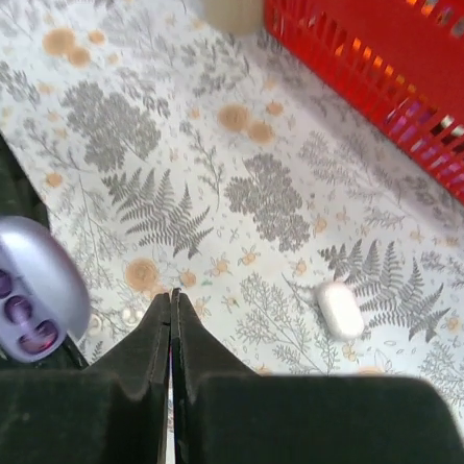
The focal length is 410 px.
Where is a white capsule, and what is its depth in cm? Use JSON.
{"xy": [336, 299], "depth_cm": 45.5}
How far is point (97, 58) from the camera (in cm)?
57.6
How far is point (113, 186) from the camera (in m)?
0.532
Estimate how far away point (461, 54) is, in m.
0.338
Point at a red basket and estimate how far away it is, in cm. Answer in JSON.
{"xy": [419, 62], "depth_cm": 37.9}
